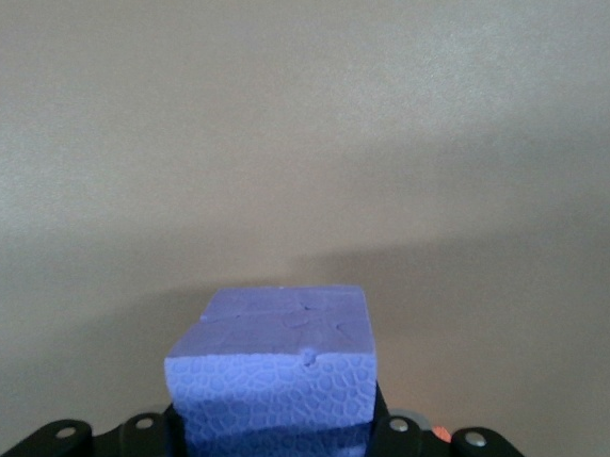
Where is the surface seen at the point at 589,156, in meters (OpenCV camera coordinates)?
(0.175, -0.045, 0.250)

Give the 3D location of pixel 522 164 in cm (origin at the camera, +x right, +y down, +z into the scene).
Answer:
(13.1, -3.9, 24.7)

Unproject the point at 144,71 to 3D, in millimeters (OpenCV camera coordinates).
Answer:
(-85, -83, 222)

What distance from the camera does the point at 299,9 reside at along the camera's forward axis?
0.22 metres

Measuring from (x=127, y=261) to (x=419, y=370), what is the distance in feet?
0.63

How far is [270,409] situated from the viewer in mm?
111

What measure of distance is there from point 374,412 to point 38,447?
0.292 feet

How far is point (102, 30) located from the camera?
8.56 inches

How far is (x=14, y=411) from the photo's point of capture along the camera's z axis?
9.51 inches

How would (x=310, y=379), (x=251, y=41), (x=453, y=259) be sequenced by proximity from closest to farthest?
(x=310, y=379) < (x=251, y=41) < (x=453, y=259)

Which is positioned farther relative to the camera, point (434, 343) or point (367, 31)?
point (434, 343)

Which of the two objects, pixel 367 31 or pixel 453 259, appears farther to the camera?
pixel 453 259

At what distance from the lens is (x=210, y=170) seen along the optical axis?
0.23 metres

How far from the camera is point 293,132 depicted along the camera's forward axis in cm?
23.3

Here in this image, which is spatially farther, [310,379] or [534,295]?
[534,295]

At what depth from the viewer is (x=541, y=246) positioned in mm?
256

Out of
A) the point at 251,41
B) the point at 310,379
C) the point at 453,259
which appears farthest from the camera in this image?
the point at 453,259

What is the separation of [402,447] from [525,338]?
0.20 metres

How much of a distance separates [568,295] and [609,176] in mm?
79

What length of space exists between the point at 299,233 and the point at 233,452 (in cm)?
14.1

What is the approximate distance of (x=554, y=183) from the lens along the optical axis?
251mm

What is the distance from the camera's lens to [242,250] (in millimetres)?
240

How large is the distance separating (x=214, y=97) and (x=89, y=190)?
0.09m
